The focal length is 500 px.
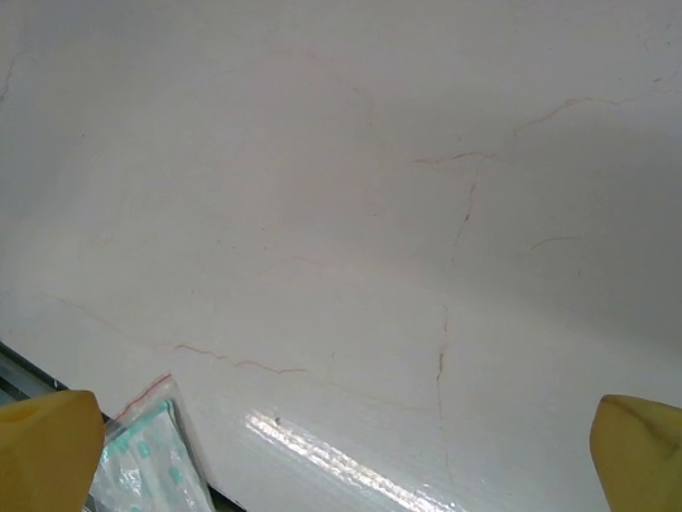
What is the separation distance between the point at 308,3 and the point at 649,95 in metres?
0.215

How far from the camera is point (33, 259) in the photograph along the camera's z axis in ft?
1.330

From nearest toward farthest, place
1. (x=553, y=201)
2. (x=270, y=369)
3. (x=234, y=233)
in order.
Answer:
(x=553, y=201), (x=270, y=369), (x=234, y=233)

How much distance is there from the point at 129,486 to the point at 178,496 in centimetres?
4.1

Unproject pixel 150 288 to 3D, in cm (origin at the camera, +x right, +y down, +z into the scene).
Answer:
(-13.2, 2.3, 34.4)

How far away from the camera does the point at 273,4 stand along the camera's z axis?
34.0 cm

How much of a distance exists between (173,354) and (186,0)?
270mm

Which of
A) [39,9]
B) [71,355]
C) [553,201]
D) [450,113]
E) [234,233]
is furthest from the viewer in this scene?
[39,9]

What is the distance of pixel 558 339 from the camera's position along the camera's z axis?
0.758 ft

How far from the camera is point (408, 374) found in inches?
10.17

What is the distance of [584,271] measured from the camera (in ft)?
0.758

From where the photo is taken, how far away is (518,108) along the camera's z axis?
10.09 inches

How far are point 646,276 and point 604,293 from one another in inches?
0.74

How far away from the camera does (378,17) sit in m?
0.302

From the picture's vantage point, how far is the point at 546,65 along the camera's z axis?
0.833 feet

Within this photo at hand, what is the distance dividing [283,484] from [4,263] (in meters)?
0.318

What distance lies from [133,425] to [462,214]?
0.248m

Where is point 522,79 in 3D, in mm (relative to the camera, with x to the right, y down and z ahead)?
(96, -93, 258)

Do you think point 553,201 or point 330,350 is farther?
point 330,350

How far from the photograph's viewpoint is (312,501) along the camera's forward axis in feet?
0.882

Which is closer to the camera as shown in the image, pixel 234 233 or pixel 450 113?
pixel 450 113

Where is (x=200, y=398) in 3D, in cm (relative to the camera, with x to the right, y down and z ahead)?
(-8.8, 8.9, 31.1)
